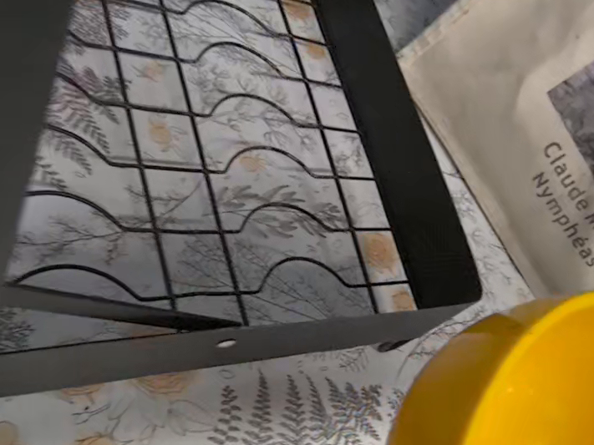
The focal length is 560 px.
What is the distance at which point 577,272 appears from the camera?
1.412 ft

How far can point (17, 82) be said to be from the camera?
9.6 centimetres

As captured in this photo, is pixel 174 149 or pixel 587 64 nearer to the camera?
pixel 174 149

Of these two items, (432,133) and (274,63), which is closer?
(274,63)

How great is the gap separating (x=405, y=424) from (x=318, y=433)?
16.3 centimetres

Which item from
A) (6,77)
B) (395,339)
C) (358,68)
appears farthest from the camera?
(358,68)

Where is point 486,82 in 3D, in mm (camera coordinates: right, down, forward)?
(145, -96, 451)

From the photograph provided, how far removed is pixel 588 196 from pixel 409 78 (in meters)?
0.17

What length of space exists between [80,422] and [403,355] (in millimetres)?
202

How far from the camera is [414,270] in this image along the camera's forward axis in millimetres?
353

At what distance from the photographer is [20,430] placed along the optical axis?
232 millimetres

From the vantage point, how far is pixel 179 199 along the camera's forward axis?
0.33m

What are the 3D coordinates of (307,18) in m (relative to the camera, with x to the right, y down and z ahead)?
(0.009, -0.140, 0.460)

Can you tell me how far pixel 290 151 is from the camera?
392 millimetres

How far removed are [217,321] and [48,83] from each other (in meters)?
0.21

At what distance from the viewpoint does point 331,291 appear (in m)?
0.35

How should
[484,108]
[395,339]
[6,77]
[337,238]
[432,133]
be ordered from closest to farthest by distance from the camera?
1. [6,77]
2. [395,339]
3. [337,238]
4. [484,108]
5. [432,133]

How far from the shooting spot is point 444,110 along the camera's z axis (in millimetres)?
480

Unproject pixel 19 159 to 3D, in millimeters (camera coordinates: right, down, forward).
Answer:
(-53, -10, 111)

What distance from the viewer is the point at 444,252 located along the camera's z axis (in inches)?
13.07

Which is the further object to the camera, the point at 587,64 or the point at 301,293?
the point at 587,64

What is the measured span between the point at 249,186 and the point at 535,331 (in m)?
0.24

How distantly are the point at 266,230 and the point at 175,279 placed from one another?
70 mm
